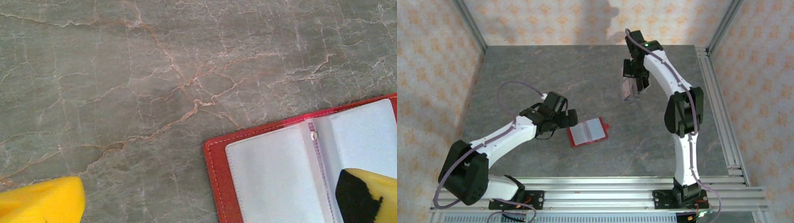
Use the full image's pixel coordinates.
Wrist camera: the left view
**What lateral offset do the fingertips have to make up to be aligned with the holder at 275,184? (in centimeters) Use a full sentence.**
The TCP must translate sideways to align with the holder at 275,184, by 4.4cm to the right.

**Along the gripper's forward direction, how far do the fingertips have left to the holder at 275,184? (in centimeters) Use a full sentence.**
The axial distance from the jaws to the holder at 275,184 is 5.9cm.

